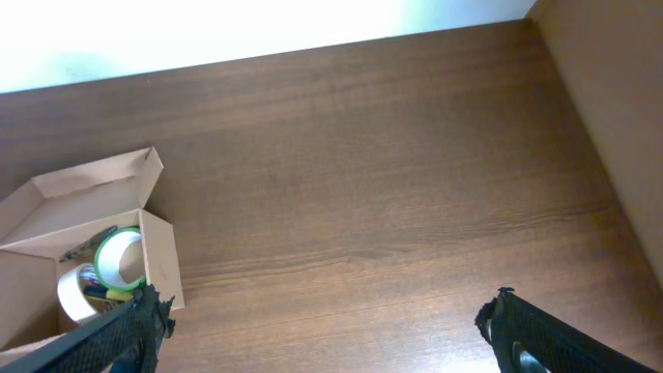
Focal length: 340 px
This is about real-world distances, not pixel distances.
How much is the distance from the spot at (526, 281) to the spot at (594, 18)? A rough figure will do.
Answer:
approx. 18 inches
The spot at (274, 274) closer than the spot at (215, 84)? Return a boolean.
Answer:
true
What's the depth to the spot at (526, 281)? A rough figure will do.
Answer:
approx. 21 inches
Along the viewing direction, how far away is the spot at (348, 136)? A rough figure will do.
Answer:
approx. 24 inches
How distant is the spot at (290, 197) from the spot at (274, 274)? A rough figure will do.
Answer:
approx. 5 inches
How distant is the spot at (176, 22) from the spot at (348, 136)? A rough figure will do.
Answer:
approx. 14 inches
